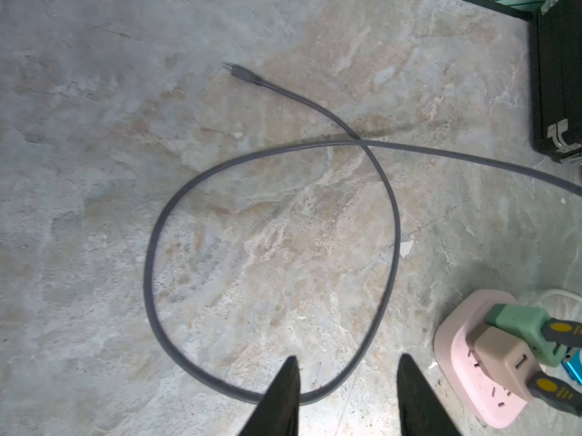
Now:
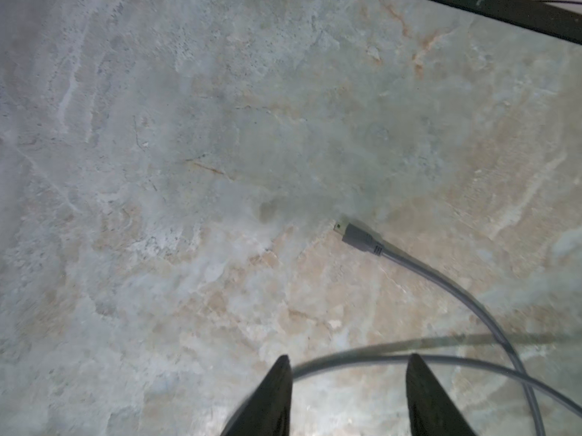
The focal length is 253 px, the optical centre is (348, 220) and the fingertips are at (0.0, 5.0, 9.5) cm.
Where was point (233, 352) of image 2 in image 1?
[159, 161]
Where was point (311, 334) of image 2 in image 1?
[220, 143]
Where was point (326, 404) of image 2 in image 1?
[242, 189]
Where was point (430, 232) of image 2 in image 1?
[294, 73]
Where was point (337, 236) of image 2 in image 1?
[228, 77]
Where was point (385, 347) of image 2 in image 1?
[278, 147]
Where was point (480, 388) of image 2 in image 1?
[347, 167]
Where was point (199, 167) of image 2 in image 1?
[107, 32]
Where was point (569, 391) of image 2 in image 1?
[401, 163]
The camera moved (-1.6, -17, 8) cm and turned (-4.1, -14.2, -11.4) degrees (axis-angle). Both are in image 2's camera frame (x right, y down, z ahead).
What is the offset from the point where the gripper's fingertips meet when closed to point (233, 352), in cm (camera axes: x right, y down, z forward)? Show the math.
In image 1: (159, 161)
Lens distortion: small
With the camera's turn undone = (159, 161) rotated by (4.1, 14.2, 11.4) degrees = (254, 124)
Parallax in y = 124 - 352 = -228 px
Pixels from centre = 124 - 220 = -96 px
Depth = (focal length * move down - pixels from centre * move ahead) / parallax = (253 * (-17) - (-96) * 8) / (-228) = (-4301 - (-768)) / (-228) = -3533 / (-228) = 15.5 cm
Right of the camera ≈ -7.1 cm
Down from the camera ≈ 7.6 cm
Offset = (right, down, depth) - fingertips = (-7.1, 7.6, 15.5) - (0.0, 5.0, 9.5) = (-7.1, 2.6, 6.0) cm
Between the fingers? no
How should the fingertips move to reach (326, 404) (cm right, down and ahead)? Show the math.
In image 1: (242, 189)
Lens distortion: small
With the camera's turn undone = (242, 189) rotated by (4.1, 14.2, 11.4) degrees = (318, 160)
Parallax in y = 160 - 404 = -244 px
Pixels from centre = 160 - 220 = -60 px
Depth = (focal length * move down - pixels from centre * move ahead) / parallax = (253 * (-17) - (-60) * 8) / (-244) = (-4301 - (-480)) / (-244) = -3821 / (-244) = 15.7 cm
Right of the camera ≈ -1.3 cm
Down from the camera ≈ 10.7 cm
Offset = (right, down, depth) - fingertips = (-1.3, 10.7, 15.7) - (0.0, 5.0, 9.5) = (-1.3, 5.7, 6.2) cm
Between the fingers? no
